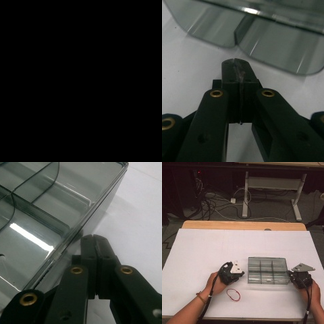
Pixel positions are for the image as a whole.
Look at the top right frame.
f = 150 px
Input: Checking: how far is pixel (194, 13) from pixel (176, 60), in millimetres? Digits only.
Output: 59
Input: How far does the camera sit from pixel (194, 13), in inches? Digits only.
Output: 5.8
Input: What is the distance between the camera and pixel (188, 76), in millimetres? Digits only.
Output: 118
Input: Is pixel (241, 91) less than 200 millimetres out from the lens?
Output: yes
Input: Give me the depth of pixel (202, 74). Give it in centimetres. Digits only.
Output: 11.8
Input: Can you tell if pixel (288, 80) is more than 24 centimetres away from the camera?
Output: no
